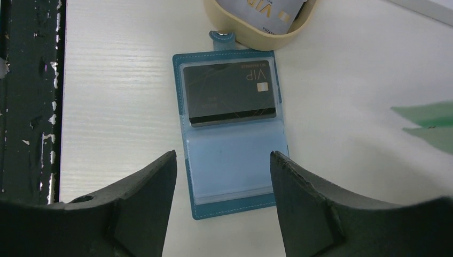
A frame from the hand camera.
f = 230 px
[request] Determine where the thin credit card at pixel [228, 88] lies with respect to the gripper's fingertips, reporting x, y, z in centimetres with camera axes x right, y down, z forward.
[reply] (0.5, -5.6, 7.2)
